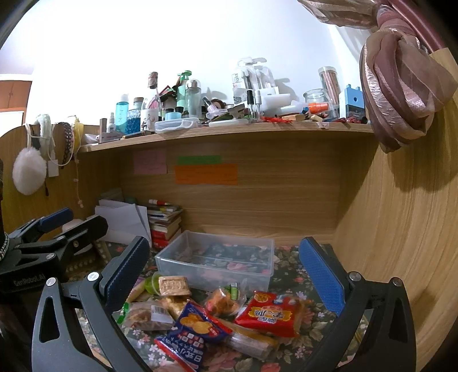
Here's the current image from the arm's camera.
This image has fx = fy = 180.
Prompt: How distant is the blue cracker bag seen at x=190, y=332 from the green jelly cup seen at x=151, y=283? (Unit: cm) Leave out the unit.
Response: 18.6

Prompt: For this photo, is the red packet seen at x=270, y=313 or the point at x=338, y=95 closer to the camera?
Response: red packet seen at x=270, y=313

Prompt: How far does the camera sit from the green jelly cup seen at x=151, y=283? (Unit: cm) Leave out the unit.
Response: 33.3

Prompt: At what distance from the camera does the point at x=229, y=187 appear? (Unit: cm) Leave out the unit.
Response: 53.9

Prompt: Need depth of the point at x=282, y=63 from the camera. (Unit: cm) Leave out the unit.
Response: 42.9

